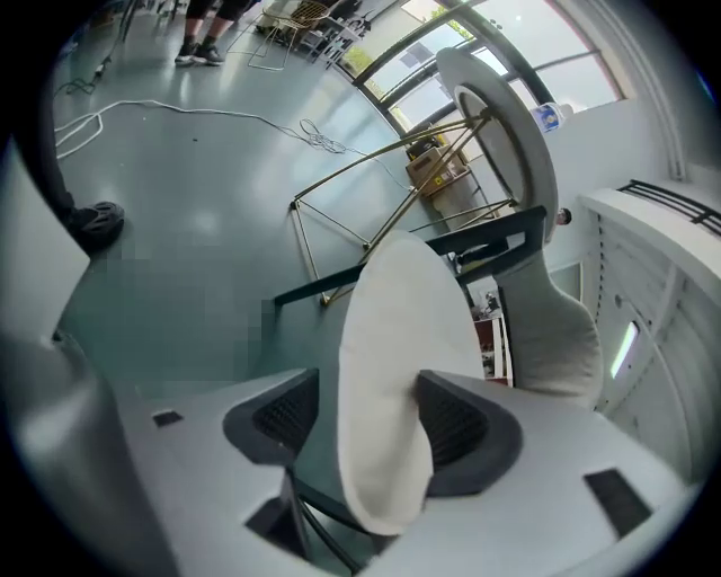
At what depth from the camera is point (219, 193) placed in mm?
418

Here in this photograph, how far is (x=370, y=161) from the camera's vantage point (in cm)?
127.3

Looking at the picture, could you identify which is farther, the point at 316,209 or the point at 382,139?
the point at 382,139

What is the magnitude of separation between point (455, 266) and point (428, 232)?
0.70 meters

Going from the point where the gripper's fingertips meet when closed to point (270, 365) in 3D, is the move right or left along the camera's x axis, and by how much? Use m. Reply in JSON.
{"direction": "left", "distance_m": 0.263}

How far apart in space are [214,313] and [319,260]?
1.331 feet

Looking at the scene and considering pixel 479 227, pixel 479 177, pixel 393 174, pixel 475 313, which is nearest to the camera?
pixel 479 227

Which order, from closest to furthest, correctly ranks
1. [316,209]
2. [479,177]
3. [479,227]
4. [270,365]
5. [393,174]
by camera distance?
1. [479,227]
2. [270,365]
3. [316,209]
4. [393,174]
5. [479,177]

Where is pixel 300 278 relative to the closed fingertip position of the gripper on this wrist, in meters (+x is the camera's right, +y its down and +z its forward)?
(-0.222, -0.077, 0.464)

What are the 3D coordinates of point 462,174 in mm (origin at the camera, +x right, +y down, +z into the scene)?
(1400, -1616, 2003)

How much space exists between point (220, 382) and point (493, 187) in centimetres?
340.1

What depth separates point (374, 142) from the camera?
59.97 inches

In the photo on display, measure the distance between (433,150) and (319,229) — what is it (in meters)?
2.13

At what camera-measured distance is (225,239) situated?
41.8 cm

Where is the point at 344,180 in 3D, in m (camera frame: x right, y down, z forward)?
(-0.130, -0.634, 0.928)

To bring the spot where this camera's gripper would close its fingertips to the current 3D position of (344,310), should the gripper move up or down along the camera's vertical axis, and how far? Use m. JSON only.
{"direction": "down", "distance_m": 0.046}

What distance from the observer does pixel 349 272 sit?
0.36 meters

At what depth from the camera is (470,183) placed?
6.856ft

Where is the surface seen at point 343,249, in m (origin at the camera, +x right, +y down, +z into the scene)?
(-0.104, -0.166, 0.768)

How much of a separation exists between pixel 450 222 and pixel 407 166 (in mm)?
1176

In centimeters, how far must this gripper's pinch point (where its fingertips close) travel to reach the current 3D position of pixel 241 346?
44.2

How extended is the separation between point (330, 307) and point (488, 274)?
0.51m

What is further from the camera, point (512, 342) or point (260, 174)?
point (260, 174)

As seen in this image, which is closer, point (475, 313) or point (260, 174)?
point (260, 174)

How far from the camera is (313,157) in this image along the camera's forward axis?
0.79m

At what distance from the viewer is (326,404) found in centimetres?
49.4

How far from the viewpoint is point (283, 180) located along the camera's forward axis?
61.8 cm
